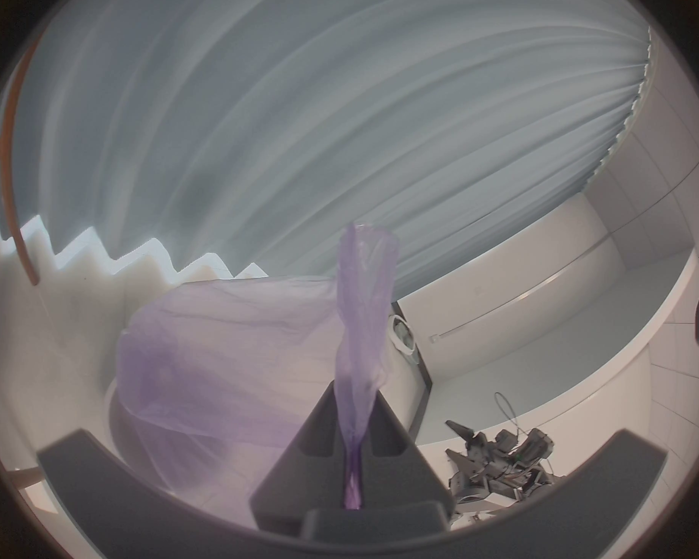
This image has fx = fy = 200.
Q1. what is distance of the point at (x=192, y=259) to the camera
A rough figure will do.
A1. 49 cm

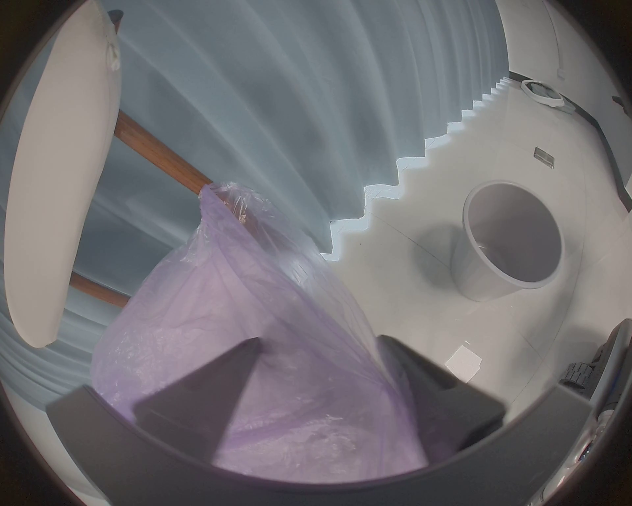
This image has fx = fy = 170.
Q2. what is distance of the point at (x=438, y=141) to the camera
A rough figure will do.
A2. 61 cm

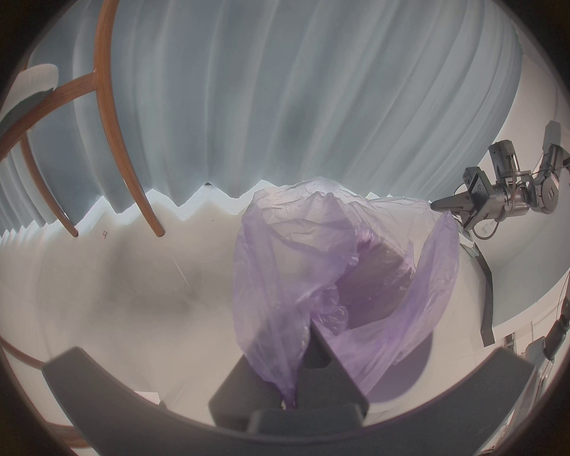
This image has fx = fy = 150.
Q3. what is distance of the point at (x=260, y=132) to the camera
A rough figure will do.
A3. 37 cm

